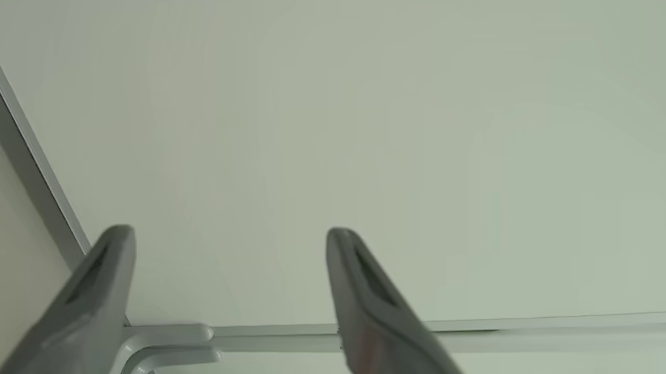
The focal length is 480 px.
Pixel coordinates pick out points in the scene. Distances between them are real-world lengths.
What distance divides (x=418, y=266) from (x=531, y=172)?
19.3cm

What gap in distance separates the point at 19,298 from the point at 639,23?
80.1 centimetres

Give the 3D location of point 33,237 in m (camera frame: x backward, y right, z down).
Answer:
(-0.652, -0.449, 0.075)

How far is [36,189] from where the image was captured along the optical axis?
67.6 centimetres

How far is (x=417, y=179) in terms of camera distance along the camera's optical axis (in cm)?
64.6

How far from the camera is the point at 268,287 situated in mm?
752

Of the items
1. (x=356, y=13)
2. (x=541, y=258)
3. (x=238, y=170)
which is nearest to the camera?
(x=356, y=13)

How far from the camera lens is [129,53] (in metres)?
0.530

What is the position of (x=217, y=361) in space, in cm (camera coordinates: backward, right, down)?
(-83.6, -20.3, 31.7)

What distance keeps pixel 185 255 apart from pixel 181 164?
0.538 feet

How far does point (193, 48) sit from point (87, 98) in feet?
0.509

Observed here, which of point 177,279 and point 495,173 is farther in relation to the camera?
point 177,279

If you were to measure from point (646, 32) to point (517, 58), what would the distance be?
0.381 ft

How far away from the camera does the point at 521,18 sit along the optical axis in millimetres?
537

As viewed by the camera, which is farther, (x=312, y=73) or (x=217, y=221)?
(x=217, y=221)

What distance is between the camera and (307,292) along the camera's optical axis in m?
0.761

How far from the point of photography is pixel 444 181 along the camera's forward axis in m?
0.649

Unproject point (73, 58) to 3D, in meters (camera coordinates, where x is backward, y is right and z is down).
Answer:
(-0.527, -0.302, -0.155)

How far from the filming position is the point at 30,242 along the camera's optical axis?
2.104 feet

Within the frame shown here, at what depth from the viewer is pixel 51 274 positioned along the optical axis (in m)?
0.686

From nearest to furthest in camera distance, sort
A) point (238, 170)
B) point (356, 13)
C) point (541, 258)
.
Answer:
point (356, 13) < point (238, 170) < point (541, 258)

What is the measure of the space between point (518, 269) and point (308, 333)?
12.90 inches

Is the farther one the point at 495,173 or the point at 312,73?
the point at 495,173
